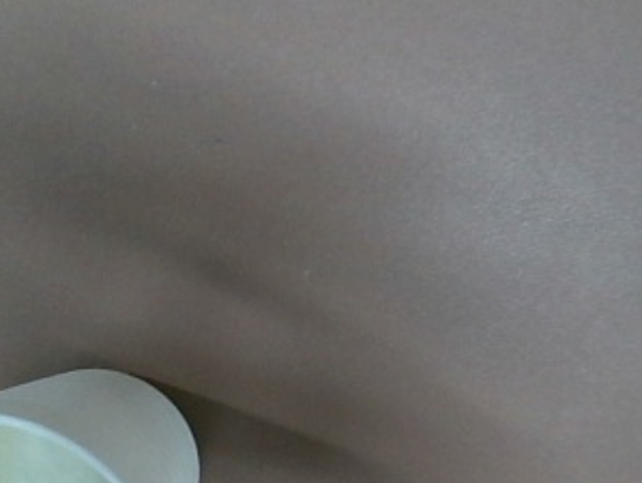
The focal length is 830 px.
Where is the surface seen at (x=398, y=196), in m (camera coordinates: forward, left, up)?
(0.223, -0.021, 0.012)

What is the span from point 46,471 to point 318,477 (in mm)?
77

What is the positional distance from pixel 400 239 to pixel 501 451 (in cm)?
6.6

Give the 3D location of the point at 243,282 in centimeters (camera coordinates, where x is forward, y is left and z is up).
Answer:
(22.7, 2.1, -1.1)

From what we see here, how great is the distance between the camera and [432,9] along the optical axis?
0.721 feet

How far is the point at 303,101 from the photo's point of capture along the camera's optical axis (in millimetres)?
223

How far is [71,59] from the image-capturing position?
225 mm

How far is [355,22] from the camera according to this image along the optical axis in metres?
0.22

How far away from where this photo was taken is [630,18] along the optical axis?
0.22m

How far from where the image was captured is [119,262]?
22.8 cm

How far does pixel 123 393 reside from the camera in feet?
0.68

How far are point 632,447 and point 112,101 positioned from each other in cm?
17.0

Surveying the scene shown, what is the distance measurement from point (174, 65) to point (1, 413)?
10.6cm

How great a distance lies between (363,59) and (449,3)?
2.6cm

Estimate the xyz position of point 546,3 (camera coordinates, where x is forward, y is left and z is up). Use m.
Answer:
(0.218, -0.058, 0.061)

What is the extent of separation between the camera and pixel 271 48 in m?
0.22

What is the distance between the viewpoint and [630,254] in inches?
8.72

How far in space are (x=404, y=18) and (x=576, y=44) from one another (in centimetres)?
4.5
